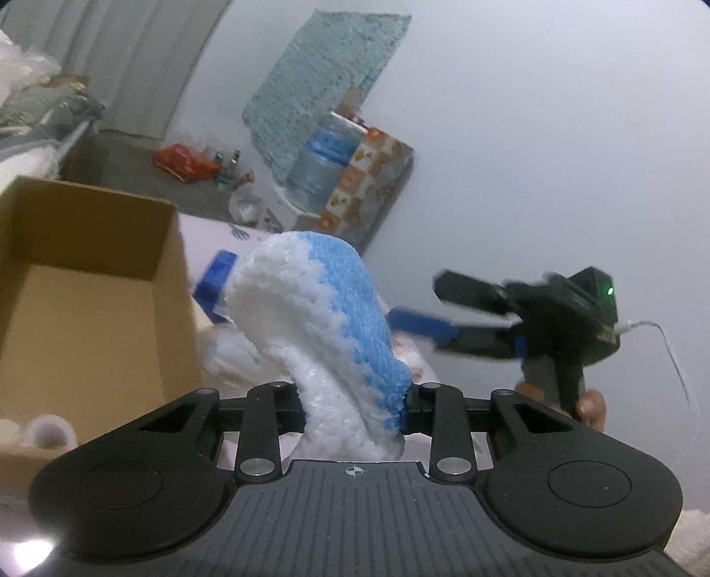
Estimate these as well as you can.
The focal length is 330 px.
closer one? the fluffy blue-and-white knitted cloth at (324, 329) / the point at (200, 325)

fluffy blue-and-white knitted cloth at (324, 329)

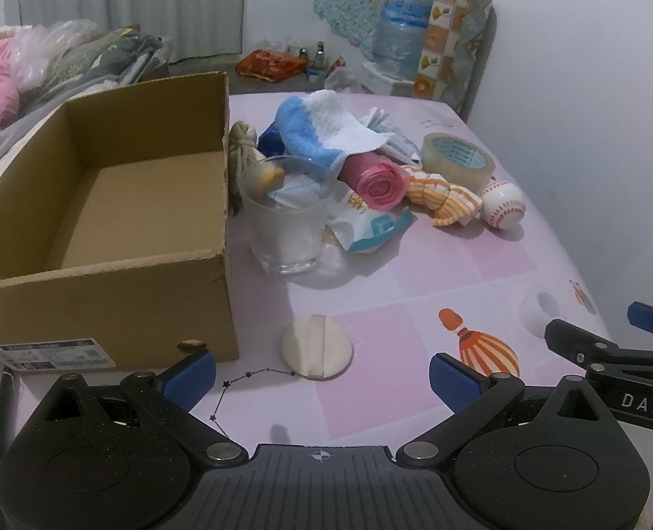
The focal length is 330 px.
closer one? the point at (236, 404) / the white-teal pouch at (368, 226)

point at (236, 404)

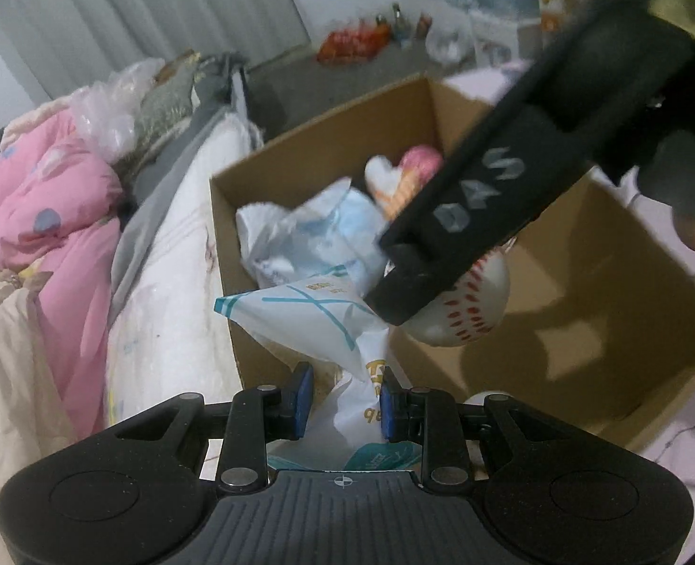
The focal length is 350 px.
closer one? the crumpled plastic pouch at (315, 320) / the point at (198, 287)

crumpled plastic pouch at (315, 320)

